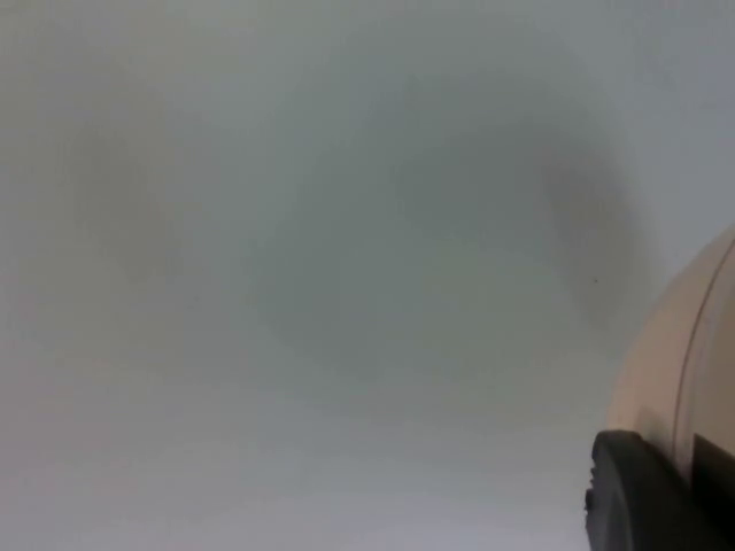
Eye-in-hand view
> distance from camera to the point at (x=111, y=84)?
The point at (x=111, y=84) sits about 0.251 metres away.
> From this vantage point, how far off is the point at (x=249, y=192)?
Depth: 0.255 metres.
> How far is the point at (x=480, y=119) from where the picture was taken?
Roughly 0.273 metres.
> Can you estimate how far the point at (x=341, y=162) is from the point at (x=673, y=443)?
Estimated: 0.177 metres.
